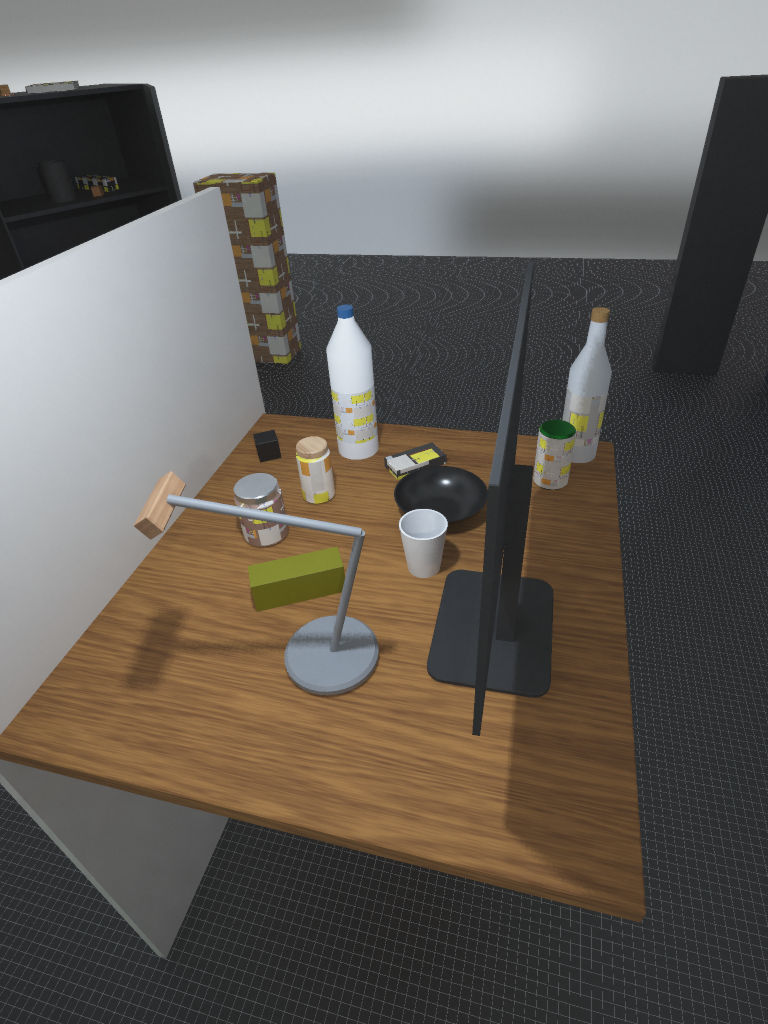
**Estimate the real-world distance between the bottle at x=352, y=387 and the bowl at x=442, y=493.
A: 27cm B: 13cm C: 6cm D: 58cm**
A: 27cm

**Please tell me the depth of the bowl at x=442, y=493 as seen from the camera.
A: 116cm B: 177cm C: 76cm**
A: 116cm

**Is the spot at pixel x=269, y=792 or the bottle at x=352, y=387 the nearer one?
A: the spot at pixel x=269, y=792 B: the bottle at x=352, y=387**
A: the spot at pixel x=269, y=792

